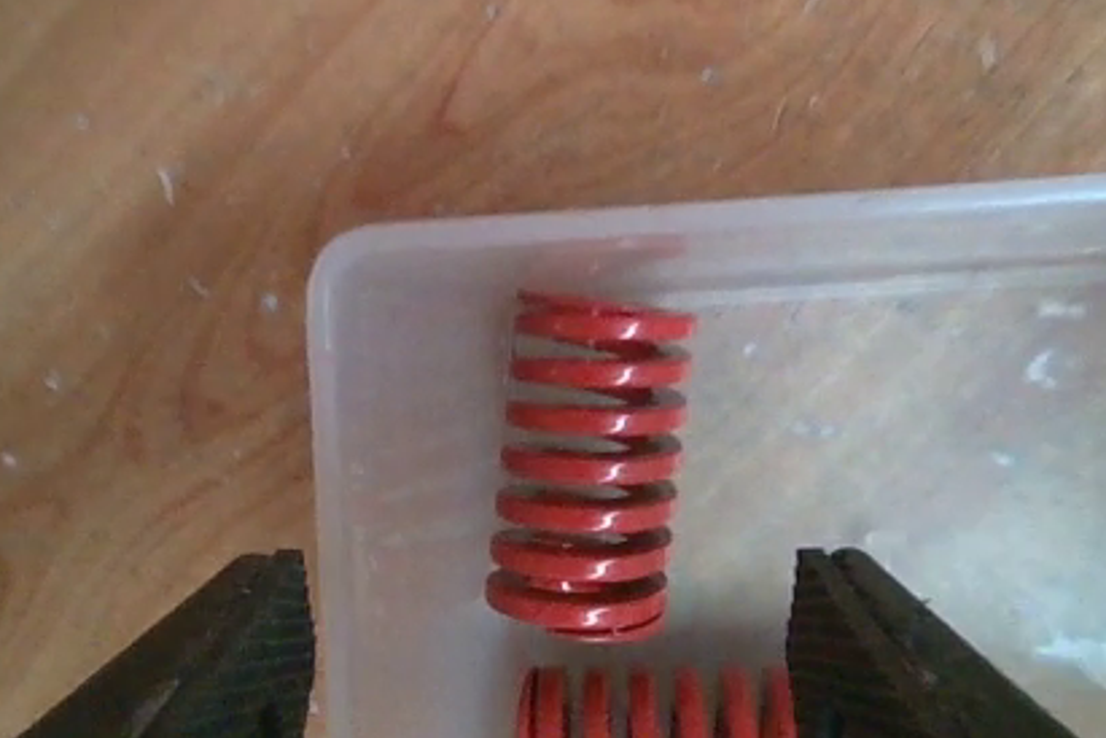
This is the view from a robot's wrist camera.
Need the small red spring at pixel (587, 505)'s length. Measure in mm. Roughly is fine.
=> 50 mm
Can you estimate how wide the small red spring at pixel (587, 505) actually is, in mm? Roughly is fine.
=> 27 mm
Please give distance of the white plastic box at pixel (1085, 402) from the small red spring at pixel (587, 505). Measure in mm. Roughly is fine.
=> 88 mm
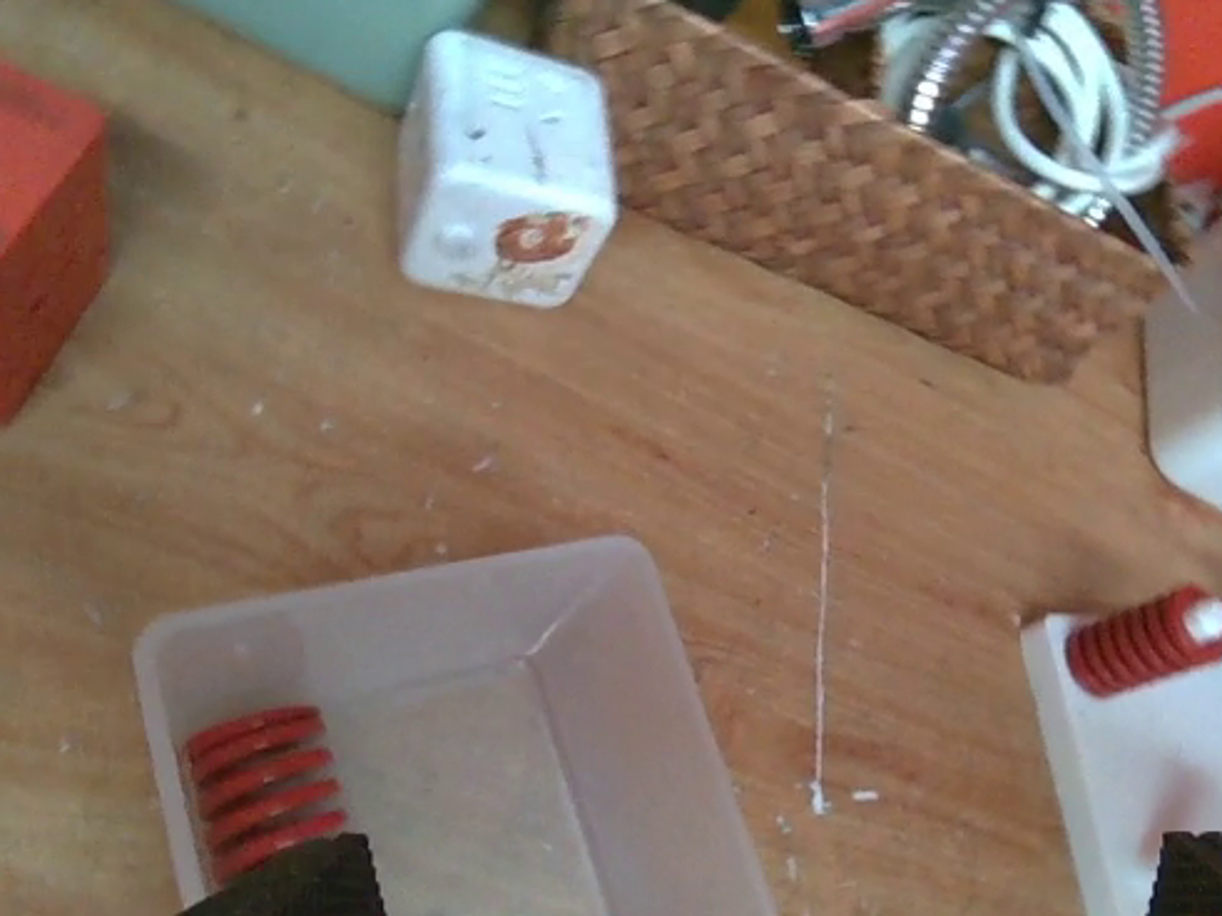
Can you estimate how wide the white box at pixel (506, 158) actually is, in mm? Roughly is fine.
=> 70 mm
